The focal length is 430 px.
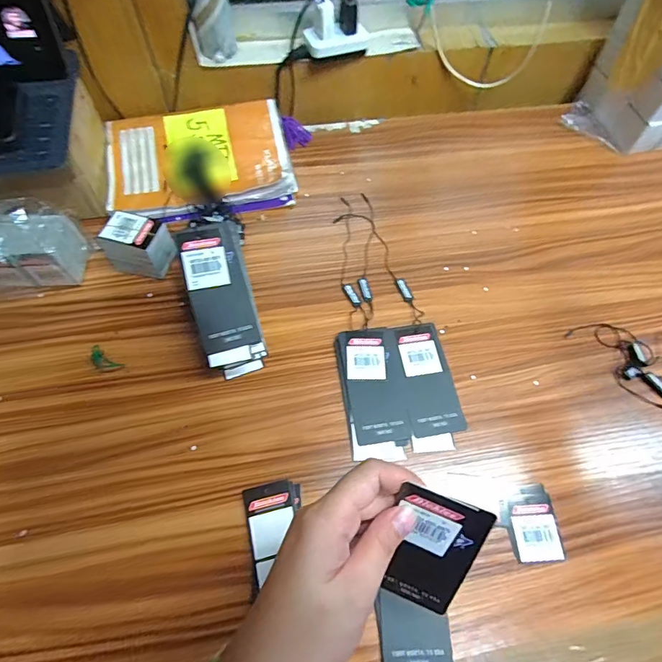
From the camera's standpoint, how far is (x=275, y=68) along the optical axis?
0.52 m

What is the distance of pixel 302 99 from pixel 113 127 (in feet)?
0.75

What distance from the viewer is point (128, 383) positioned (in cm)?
38.9

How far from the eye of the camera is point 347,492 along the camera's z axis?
0.22m

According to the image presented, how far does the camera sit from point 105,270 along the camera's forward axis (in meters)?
0.46

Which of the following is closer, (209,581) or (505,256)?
(209,581)

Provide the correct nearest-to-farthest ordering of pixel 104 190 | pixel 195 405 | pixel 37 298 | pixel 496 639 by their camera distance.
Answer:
pixel 496 639, pixel 195 405, pixel 37 298, pixel 104 190

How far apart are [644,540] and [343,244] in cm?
37.9

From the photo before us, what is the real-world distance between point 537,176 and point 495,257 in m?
0.15

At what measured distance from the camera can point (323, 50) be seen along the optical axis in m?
0.50

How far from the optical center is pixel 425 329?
16.62 inches

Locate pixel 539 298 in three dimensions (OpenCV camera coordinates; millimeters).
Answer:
(215, -34, 443)

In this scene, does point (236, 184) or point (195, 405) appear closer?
point (195, 405)

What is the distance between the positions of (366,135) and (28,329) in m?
0.44

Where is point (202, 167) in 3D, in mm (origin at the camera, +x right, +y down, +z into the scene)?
(-149, -190, 505)

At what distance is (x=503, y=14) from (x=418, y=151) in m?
0.22

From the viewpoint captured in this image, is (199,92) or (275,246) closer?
(275,246)

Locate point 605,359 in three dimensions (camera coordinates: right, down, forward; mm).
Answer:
(266, 28, 416)

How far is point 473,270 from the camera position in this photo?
0.46m

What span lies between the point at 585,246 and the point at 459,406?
252 mm

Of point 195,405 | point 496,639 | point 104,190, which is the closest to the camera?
point 496,639

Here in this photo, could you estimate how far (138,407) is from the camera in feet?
1.24

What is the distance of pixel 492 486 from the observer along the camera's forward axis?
361 mm
